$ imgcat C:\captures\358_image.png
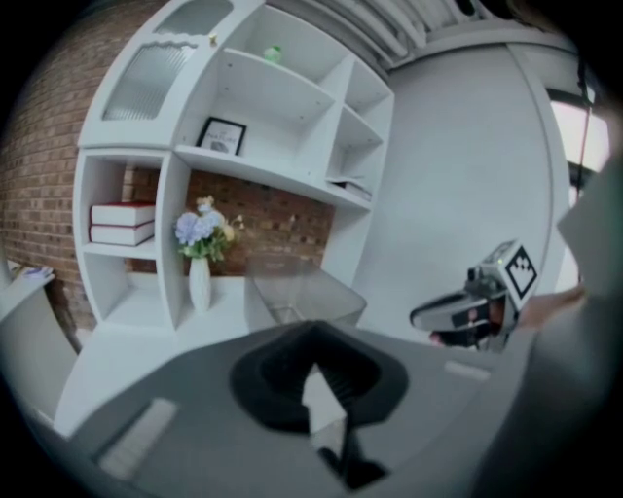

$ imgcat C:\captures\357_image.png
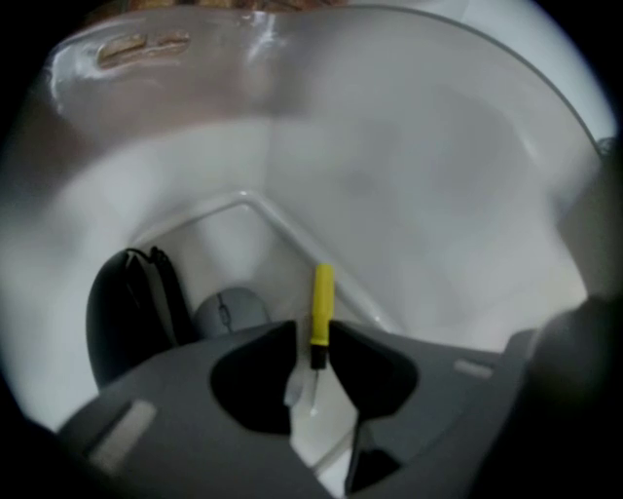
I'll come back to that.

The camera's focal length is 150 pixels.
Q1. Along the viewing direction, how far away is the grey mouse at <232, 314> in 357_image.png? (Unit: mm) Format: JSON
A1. {"value_mm": 104}

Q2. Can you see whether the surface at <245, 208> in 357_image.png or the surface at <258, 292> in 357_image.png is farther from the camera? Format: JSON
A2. {"value": "surface at <245, 208> in 357_image.png"}

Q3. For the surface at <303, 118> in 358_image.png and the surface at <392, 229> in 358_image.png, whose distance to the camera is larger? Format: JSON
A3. {"value": "surface at <392, 229> in 358_image.png"}

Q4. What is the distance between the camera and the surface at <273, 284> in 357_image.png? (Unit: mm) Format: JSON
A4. {"value_mm": 155}

